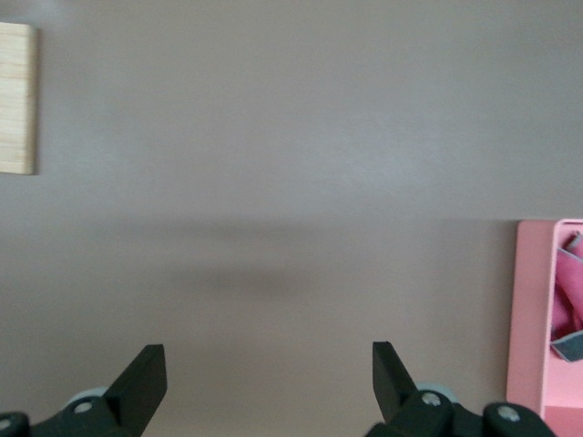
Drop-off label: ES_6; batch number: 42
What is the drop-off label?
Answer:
The drop-off label is ES_6.
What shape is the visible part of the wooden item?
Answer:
Roughly rectangular
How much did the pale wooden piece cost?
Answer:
Can't tell from the photo
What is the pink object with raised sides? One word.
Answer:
Bin
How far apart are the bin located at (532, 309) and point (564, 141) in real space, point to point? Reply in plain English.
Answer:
Measured in 3D, the distance from the bin located at (532, 309) to point (564, 141) is 26 cm.
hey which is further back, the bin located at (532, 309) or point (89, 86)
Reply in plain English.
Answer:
Ranking the bin located at (532, 309) and point (89, 86) by depth, the farther comes out as point (89, 86).
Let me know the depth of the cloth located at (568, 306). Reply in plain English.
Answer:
The cloth located at (568, 306) is at a depth of 53 cm.
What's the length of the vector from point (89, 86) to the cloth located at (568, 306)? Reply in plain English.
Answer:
Measured point to point, point (89, 86) and the cloth located at (568, 306) are 83 cm apart.
